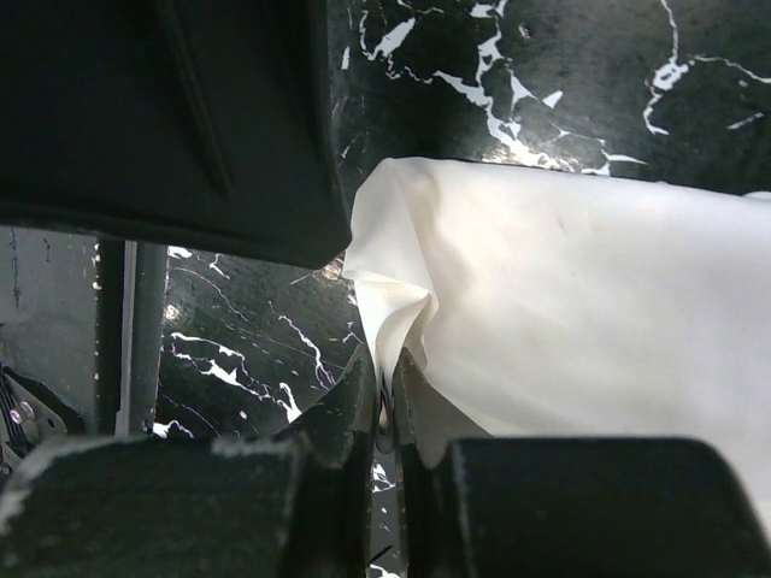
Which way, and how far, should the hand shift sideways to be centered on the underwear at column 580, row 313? Right by 5 cm.
